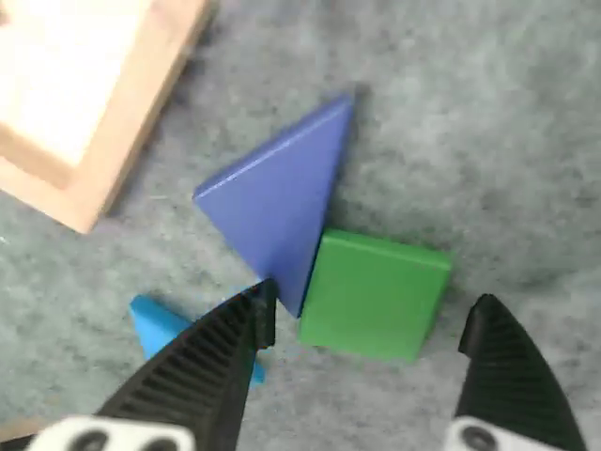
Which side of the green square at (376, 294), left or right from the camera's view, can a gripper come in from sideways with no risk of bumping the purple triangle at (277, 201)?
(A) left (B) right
B
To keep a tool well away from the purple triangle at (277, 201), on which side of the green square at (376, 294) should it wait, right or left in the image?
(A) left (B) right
B
